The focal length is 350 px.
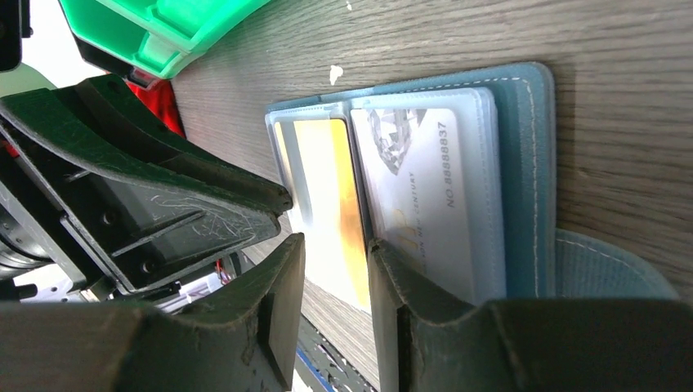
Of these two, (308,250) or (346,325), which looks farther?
(346,325)

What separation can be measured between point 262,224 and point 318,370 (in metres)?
0.204

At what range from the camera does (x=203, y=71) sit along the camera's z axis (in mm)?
298

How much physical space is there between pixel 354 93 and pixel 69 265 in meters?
0.152

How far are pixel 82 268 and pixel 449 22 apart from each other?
7.27 inches

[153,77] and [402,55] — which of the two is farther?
[153,77]

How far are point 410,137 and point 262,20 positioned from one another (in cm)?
12.4

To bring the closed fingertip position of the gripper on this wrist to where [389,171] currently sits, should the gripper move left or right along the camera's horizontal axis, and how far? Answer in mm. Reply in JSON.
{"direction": "right", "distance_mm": 18}

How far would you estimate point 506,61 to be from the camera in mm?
85

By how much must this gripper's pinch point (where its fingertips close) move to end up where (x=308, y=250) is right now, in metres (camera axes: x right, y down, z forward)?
(-0.016, 0.009, 0.046)

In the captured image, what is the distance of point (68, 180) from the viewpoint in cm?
15.2

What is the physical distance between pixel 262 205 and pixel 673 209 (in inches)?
5.58

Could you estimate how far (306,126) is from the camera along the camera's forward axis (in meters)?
0.152

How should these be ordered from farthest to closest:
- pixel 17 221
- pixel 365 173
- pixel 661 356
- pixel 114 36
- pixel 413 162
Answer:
pixel 114 36, pixel 17 221, pixel 365 173, pixel 413 162, pixel 661 356

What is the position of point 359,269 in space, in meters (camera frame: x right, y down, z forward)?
(0.008, 0.031, 0.156)

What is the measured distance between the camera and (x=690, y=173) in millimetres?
64

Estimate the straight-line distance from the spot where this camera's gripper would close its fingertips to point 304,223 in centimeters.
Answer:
4.3

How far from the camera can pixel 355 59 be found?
0.430 ft

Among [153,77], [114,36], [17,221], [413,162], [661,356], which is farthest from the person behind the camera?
[153,77]

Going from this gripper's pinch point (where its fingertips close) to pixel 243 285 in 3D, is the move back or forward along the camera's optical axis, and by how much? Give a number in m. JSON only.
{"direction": "back", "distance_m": 0.059}

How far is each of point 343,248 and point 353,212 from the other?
25mm

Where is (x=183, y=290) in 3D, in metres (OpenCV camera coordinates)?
(-0.219, 0.124, 0.485)

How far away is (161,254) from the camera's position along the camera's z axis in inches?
6.98

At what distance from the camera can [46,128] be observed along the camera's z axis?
0.143 m

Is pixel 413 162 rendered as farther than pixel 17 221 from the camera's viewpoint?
No

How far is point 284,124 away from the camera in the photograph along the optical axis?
170 mm

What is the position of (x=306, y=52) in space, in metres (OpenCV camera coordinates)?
(-0.016, -0.066, 0.157)
